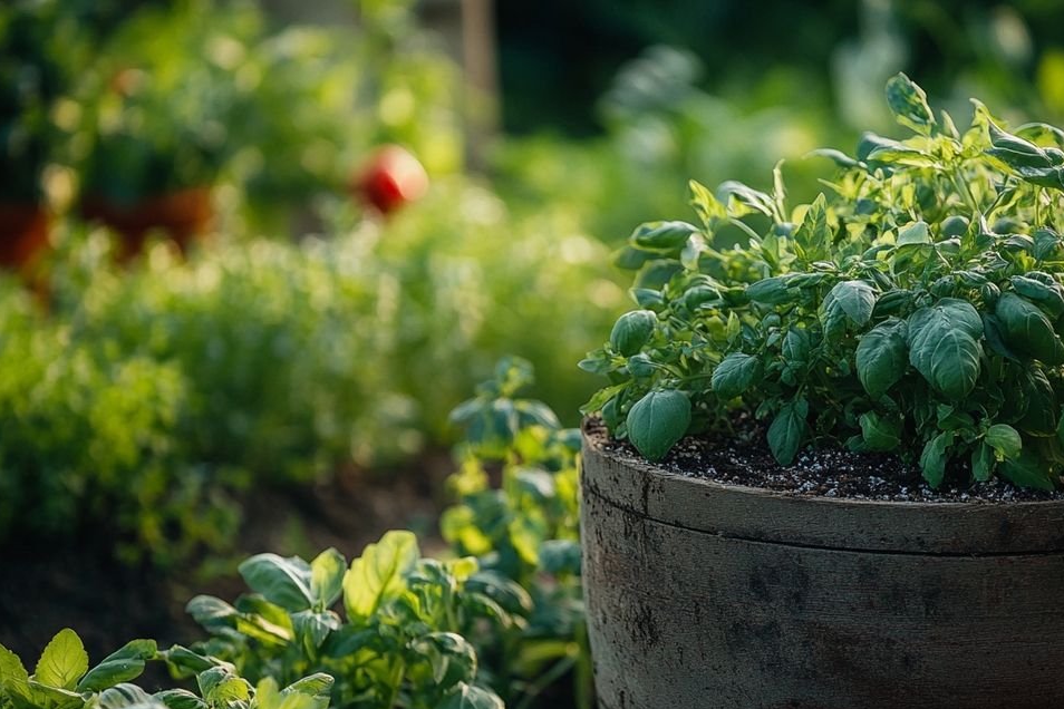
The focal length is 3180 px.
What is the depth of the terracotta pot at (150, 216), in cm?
369.9
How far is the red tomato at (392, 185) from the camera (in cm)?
454.3
